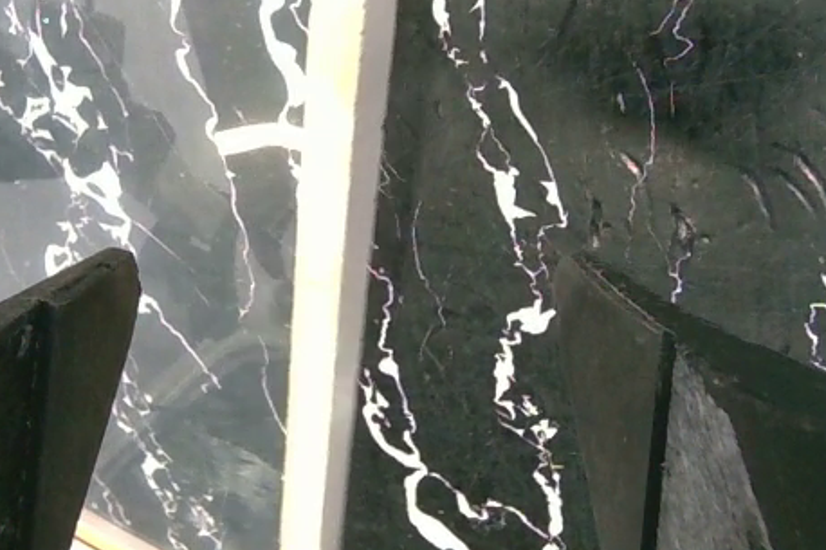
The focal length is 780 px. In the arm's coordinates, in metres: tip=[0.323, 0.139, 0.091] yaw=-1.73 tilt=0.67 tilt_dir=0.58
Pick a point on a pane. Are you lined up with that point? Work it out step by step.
Pane: at (27, 6)
Going straight down, the gripper lands at: (482, 145)
Gap right in the image ≈ -0.165 m
Gap up in the image ≈ 0.025 m
Image right, in the arm's axes = (cos(yaw), sin(yaw)) = (cos(-1.73), sin(-1.73)) = (-0.159, -0.987)
Image up, in the arm's axes = (-sin(yaw), cos(yaw)) = (0.987, -0.159)
Move = gap right × image right + gap up × image up = -0.165 × (-0.159, -0.987) + 0.025 × (0.987, -0.159) = (0.051, 0.159) m
Target = tip + move = (0.323, 0.139) + (0.051, 0.159) = (0.374, 0.298) m
Distance to move = √(0.051² + 0.159²) = 0.167 m
Lined up (within 0.02 m)? 0.167 ≥ 0.02, so no
